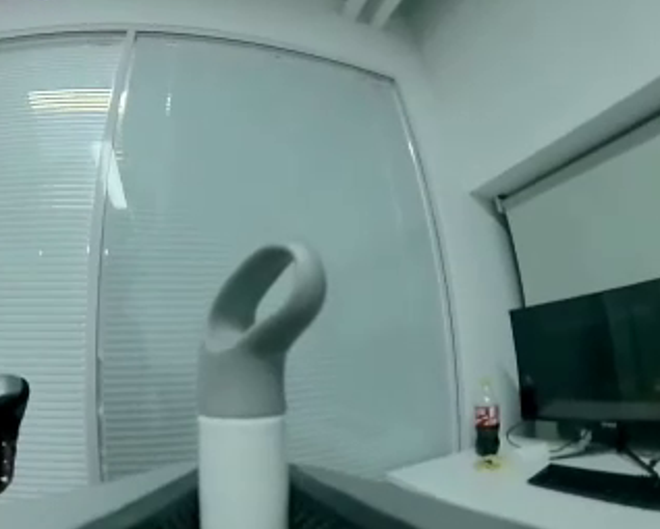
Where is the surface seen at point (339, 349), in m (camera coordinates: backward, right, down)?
(-0.929, 0.033, 0.254)

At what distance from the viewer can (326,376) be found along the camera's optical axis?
0.884 metres

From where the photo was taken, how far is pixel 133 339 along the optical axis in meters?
0.675

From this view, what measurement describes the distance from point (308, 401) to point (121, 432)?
0.514m

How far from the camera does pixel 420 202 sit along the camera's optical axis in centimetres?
128.2

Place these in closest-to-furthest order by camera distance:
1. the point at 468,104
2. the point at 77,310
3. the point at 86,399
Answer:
1. the point at 86,399
2. the point at 77,310
3. the point at 468,104

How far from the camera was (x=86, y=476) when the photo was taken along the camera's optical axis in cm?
50.2

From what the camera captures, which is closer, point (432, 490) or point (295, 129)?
point (432, 490)

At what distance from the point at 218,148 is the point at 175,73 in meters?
0.376

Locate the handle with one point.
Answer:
(243, 492)

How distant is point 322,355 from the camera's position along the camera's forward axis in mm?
898

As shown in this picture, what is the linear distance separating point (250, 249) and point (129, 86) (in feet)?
2.411

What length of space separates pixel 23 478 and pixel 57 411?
0.682 feet

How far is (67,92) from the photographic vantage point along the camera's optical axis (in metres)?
0.785

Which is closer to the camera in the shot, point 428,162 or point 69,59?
point 69,59

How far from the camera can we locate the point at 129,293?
27.75 inches

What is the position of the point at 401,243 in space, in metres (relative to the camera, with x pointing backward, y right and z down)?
(-1.167, 0.260, -0.077)

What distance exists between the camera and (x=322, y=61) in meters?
1.327
